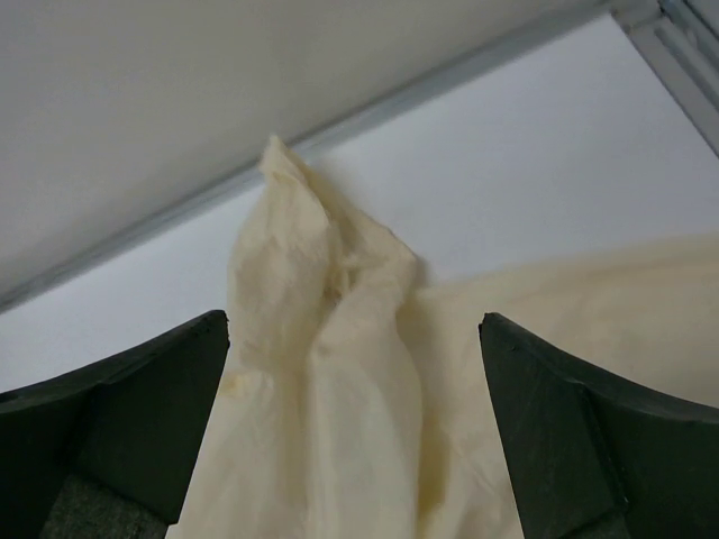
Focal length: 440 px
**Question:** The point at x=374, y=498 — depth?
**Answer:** 369 mm.

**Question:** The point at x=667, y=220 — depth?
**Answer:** 384 mm.

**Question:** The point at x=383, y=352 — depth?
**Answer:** 415 mm.

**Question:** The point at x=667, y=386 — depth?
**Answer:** 342 mm.

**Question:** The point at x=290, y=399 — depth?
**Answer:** 427 mm.

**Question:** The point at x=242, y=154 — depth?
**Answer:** 622 mm.

